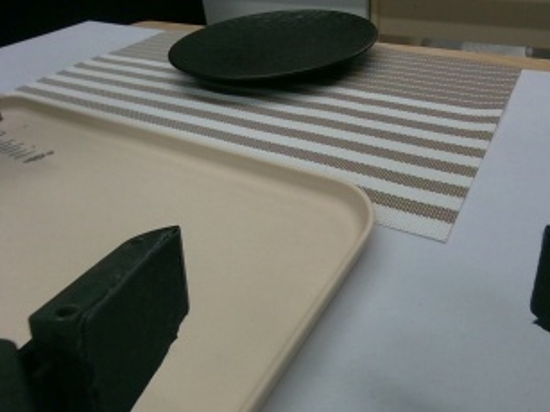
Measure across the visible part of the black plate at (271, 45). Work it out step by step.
Actual size ~ 20.1 cm
Edges: (169, 58), (377, 32)
Size in the image = sqrt((377 - 169)**2 + (58 - 32)**2) = 210 px
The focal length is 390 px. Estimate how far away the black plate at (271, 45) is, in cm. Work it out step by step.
Distance from the camera = focal length * actual size / size in the image = 390 * 20.1 / 210 = 37.3 cm
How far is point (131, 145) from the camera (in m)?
0.281
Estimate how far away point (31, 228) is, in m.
0.217
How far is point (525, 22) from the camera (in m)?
1.200
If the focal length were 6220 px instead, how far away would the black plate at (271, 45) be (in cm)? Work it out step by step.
Distance from the camera = focal length * actual size / size in the image = 6220 * 20.1 / 210 = 595.3 cm
